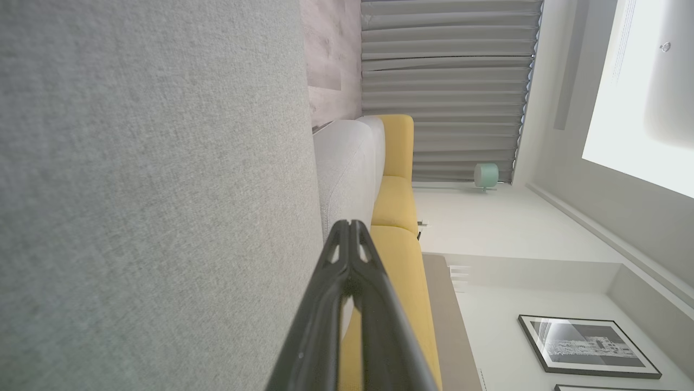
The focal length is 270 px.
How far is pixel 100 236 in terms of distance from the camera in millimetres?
100

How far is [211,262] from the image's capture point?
160mm

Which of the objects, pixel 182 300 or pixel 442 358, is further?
pixel 442 358

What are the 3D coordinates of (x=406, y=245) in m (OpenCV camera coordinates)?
(0.347, 0.225, 1.532)

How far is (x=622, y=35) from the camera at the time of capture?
2.110 metres

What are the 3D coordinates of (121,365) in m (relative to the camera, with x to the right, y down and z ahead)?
(-0.097, 0.068, 0.108)

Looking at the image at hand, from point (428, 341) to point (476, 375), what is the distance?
38.4cm

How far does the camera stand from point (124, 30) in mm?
106

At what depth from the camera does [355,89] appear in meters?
2.955

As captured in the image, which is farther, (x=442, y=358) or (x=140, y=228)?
(x=442, y=358)

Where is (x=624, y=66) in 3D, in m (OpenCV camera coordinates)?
(2.434, -1.229, 2.167)

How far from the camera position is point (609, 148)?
91.17 inches

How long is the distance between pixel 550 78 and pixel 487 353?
10.455ft

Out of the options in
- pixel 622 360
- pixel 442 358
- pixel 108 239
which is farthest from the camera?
pixel 622 360

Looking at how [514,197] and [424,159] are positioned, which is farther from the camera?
[424,159]

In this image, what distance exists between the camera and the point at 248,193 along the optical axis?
0.650 feet

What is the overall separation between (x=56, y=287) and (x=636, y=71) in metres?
3.409

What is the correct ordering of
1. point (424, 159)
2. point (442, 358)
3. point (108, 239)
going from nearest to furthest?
point (108, 239)
point (442, 358)
point (424, 159)

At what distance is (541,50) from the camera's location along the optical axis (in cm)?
290.9

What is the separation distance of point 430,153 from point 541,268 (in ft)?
6.705

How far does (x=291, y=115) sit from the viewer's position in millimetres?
287

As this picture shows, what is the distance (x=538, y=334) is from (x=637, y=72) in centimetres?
232.3

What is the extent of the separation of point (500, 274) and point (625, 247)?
993 millimetres
